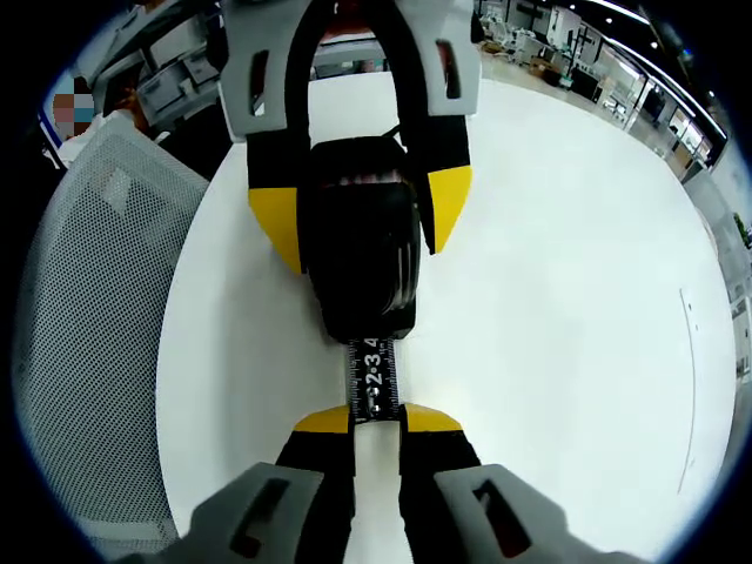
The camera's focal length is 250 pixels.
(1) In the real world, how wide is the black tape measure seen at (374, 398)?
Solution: about 2.3 centimeters
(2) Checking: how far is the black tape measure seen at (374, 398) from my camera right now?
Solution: about 11.0 centimeters
